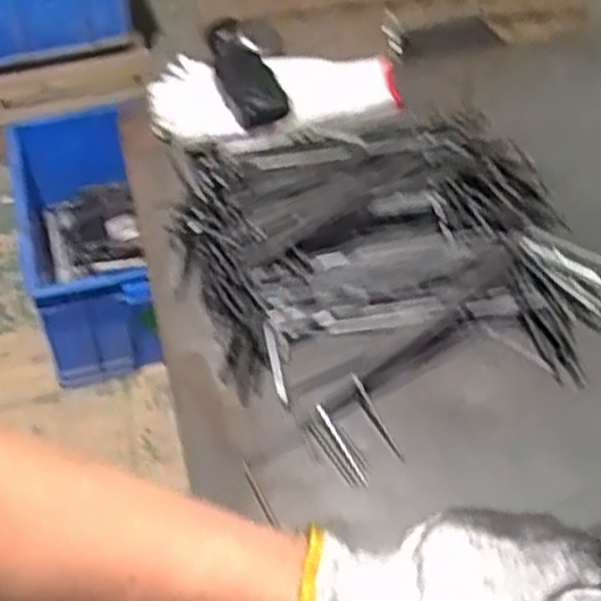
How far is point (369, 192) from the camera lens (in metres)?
0.662

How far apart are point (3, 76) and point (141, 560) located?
2012 mm

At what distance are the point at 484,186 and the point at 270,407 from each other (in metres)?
0.237

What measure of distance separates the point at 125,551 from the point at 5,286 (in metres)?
1.578

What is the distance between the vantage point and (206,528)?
364mm

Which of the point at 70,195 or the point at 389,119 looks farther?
the point at 70,195

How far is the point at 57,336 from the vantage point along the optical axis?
143.7cm

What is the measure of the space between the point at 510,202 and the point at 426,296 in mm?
112

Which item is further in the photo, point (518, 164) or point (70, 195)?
point (70, 195)

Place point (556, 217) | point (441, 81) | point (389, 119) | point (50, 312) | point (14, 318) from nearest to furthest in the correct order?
point (556, 217) < point (389, 119) < point (441, 81) < point (50, 312) < point (14, 318)

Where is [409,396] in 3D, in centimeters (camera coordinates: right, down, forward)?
(6.9, 6.1, 56.1)

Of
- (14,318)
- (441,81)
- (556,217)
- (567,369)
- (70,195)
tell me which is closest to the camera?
(567,369)

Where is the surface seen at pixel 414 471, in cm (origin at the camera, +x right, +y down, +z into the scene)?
(6.7, 10.1, 52.2)

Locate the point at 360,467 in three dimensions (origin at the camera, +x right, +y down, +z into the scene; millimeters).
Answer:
(36, 101, 531)

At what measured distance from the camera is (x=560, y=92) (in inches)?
32.54

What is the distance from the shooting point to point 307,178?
0.678m

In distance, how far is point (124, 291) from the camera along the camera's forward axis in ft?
4.649

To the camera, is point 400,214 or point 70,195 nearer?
point 400,214

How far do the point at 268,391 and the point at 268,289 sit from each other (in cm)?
7.8

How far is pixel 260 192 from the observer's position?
667mm

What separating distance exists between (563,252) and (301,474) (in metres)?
0.237

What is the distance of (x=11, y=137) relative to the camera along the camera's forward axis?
5.539 feet

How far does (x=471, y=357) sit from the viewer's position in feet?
1.896
